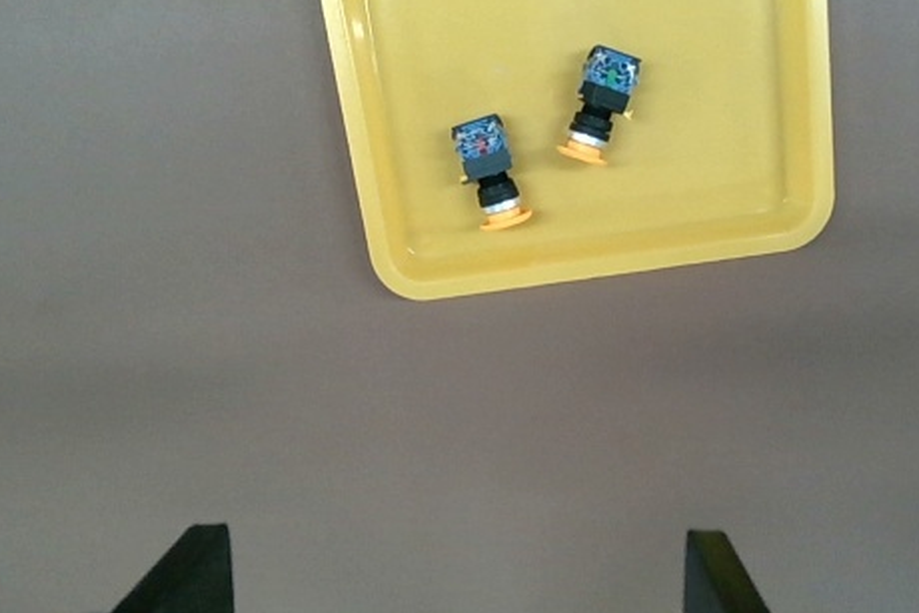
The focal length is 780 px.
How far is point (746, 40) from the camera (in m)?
0.54
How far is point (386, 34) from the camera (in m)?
0.54
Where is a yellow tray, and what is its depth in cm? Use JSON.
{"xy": [734, 144], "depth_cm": 56.2}
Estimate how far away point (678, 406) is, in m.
0.61
